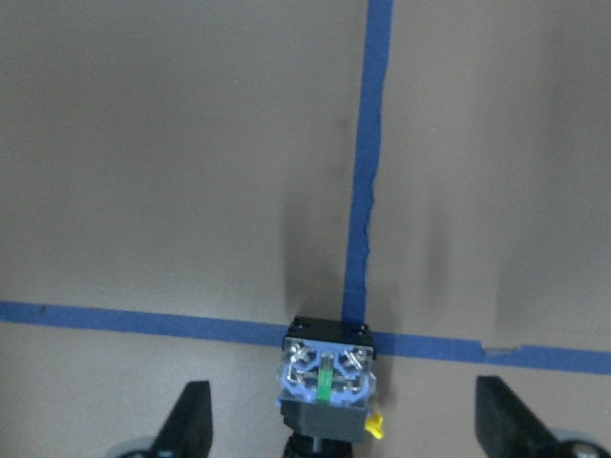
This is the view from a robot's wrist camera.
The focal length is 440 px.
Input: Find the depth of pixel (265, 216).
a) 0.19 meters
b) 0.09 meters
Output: a
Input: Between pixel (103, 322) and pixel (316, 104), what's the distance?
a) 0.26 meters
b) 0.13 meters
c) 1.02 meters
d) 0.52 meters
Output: b
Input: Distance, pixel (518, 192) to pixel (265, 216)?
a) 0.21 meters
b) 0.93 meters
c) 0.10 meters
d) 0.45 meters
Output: c
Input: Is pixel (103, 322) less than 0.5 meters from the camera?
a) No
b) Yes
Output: b
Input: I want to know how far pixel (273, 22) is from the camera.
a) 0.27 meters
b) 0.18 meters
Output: b
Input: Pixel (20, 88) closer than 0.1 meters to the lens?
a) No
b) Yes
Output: a
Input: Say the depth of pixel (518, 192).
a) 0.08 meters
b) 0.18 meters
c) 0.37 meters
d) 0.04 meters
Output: b
